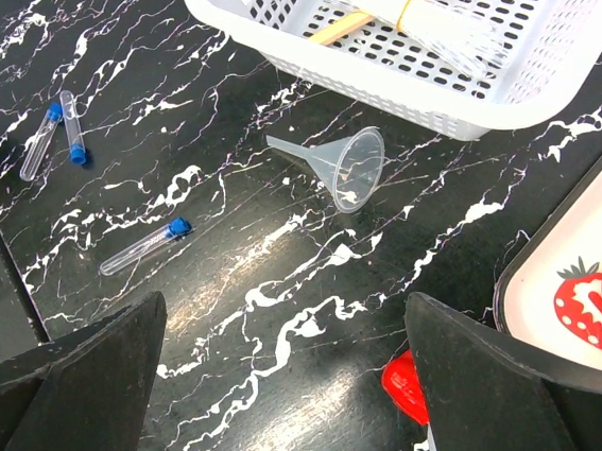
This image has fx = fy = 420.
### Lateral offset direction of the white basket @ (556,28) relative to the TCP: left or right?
Right

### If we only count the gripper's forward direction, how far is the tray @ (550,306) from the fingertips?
6.9 cm

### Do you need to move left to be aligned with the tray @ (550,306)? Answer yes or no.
No

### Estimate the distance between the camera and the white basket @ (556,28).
28.3 cm

